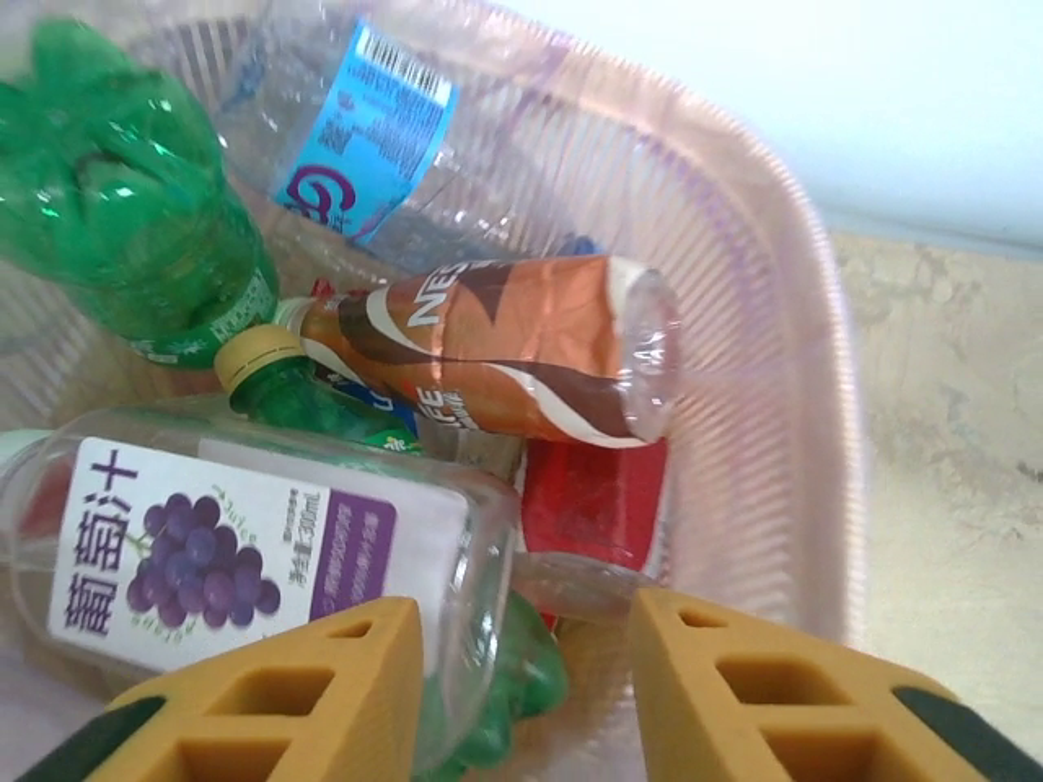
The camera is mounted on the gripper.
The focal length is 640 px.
Q1. With a horizontal ruler's zero at the left edge of the photo, which has the smaller reading, the brown-labelled bottle at <522, 367> or the green bottle at <123, 196>?
A1. The green bottle

Q2. Suppose the gripper picks items starting from the bottom of the frame and working up. Which of the green bottle at <123, 196> or the grape-label bottle at <230, 546> does it pick first?
A2. The grape-label bottle

Q3. Which side of the image is free of the grape-label bottle at <230, 546>, left or right?
A3. Right

